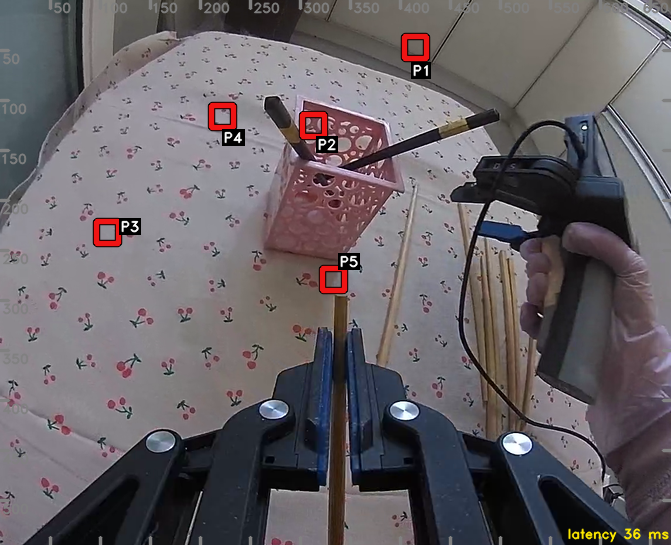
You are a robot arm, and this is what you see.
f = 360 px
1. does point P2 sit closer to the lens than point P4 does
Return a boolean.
True
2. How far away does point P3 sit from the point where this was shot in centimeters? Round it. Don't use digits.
Twenty-four centimetres
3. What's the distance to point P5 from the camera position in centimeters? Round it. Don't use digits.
Thirty centimetres
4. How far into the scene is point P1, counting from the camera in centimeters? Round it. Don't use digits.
One hundred seven centimetres
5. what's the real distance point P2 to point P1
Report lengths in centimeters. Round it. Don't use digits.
One hundred nine centimetres
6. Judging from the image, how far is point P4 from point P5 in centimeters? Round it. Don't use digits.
Twenty-one centimetres
